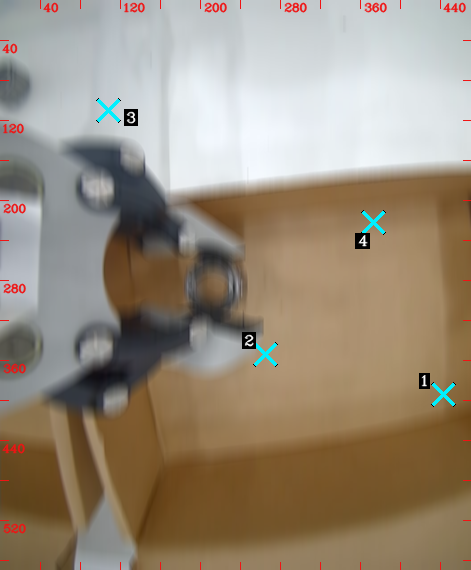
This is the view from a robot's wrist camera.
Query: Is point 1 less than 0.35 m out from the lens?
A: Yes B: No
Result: A
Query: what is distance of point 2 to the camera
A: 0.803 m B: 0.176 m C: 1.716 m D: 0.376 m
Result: B
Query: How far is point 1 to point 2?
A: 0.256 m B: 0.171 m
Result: B
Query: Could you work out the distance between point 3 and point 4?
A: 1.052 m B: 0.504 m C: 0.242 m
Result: C
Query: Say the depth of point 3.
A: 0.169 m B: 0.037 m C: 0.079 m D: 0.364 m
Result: A
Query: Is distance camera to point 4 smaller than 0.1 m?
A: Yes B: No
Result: B
